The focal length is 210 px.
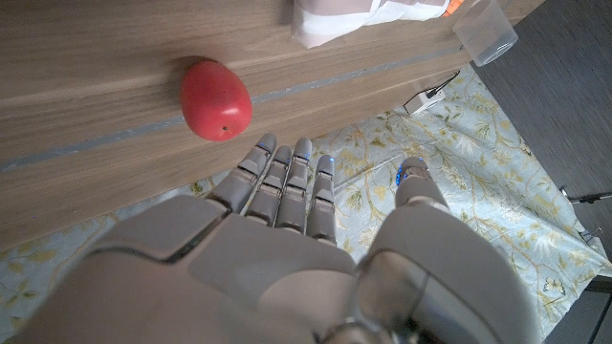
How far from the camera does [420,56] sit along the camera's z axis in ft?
1.633

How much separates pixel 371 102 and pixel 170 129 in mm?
510

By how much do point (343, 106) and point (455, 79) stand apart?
650 millimetres

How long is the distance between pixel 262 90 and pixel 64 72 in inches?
8.06

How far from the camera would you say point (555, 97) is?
4.394 ft

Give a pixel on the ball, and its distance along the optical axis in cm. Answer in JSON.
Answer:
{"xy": [215, 100], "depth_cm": 21.6}

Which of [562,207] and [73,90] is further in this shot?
[562,207]

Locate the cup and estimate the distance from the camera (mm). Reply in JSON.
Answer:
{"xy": [483, 28], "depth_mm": 418}

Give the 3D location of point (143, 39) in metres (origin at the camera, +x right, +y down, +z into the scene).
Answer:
(-0.146, -0.114, 0.187)

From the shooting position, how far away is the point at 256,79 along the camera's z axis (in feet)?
0.987

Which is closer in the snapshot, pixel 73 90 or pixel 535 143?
pixel 73 90

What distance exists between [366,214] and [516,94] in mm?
1602

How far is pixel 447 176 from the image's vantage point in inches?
27.23

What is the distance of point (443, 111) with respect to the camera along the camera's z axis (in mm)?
851

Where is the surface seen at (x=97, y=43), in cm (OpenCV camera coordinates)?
(-17.3, -10.3, 17.3)

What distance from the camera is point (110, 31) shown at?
17.1 cm

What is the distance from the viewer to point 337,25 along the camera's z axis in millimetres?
225

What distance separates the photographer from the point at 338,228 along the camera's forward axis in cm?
58.0

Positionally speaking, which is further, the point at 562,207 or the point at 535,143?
the point at 535,143
